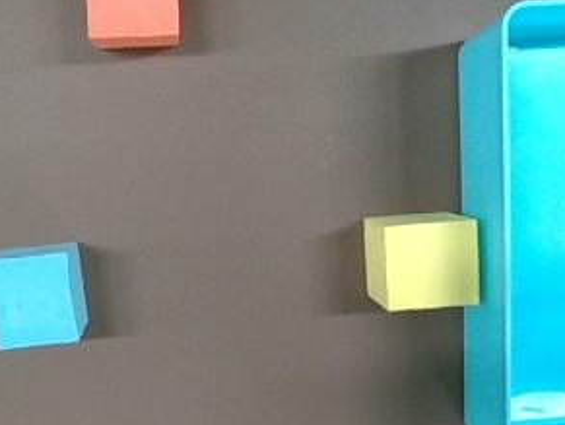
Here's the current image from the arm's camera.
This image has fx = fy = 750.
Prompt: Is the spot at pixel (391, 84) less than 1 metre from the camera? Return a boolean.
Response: true

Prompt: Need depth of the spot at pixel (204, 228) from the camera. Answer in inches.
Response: approx. 22.2 inches

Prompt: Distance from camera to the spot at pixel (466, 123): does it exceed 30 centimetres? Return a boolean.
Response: true

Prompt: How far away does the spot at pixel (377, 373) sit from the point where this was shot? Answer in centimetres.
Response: approx. 59.2 centimetres

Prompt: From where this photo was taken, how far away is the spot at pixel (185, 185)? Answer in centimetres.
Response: approx. 55.9 centimetres

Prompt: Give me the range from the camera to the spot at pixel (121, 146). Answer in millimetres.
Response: approx. 550 millimetres

